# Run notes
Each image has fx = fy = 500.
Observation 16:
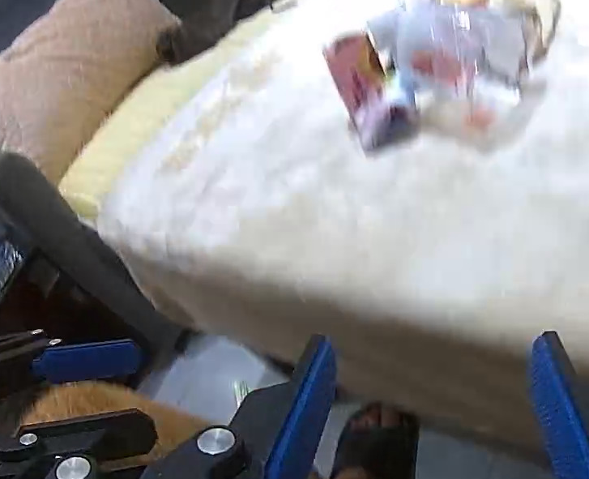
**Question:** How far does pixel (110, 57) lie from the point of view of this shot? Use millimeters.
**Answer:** about 1221 millimetres

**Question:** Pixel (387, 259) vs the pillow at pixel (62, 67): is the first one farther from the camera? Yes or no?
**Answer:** no

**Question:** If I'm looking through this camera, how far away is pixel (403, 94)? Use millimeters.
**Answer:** about 305 millimetres

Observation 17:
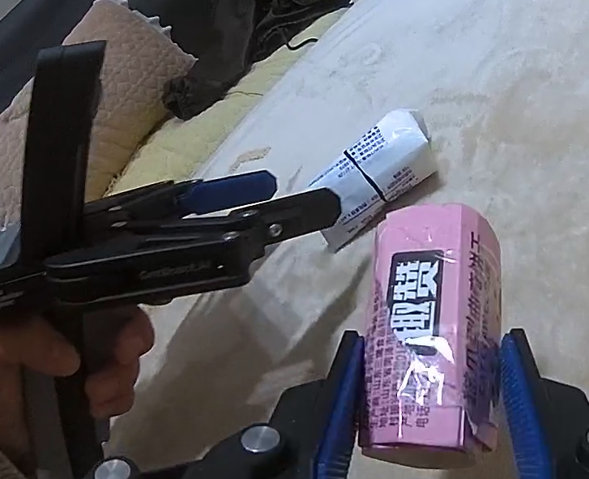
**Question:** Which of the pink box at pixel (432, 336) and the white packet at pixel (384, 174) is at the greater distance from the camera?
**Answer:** the white packet

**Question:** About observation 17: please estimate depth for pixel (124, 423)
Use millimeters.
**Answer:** about 315 millimetres

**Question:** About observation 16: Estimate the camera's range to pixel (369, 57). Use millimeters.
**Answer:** about 338 millimetres

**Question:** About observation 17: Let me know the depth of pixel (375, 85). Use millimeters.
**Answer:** about 385 millimetres

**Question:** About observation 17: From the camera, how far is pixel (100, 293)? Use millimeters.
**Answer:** about 177 millimetres

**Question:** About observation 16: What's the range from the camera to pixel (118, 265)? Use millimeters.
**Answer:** about 984 millimetres

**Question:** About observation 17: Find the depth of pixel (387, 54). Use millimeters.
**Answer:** about 417 millimetres

